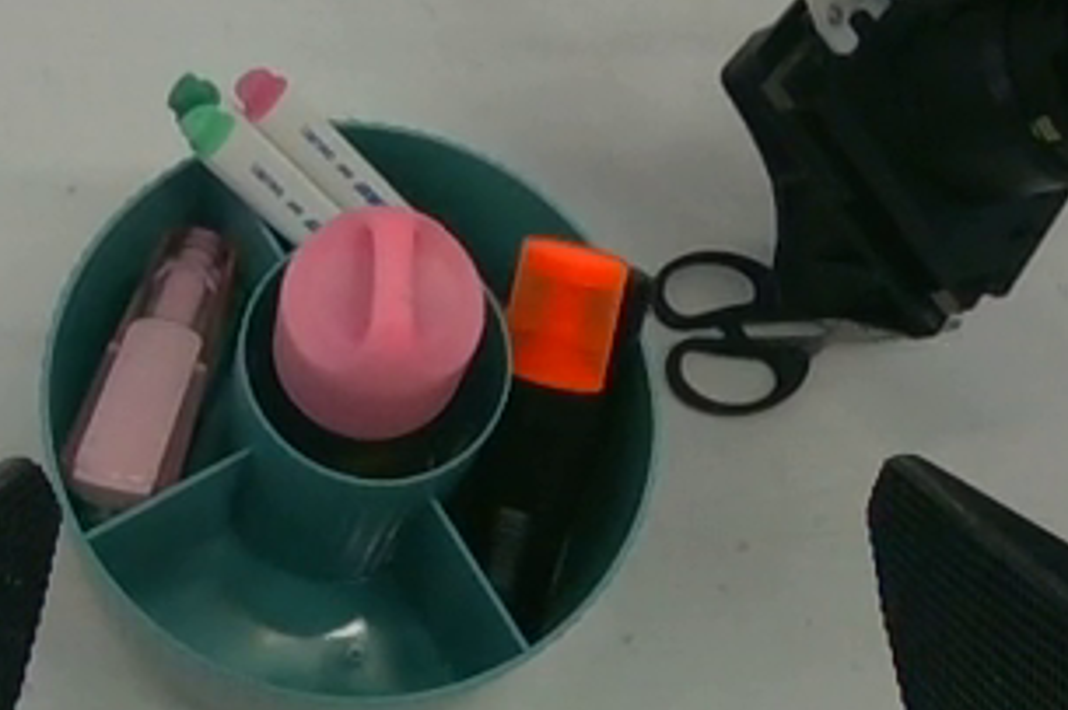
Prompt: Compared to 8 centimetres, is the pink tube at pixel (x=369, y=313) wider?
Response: no

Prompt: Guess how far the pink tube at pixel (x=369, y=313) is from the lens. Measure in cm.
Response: 26.5

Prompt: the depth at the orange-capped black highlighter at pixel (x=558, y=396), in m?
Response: 0.332

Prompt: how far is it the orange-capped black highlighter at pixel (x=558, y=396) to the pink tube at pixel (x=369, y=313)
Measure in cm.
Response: 8.0

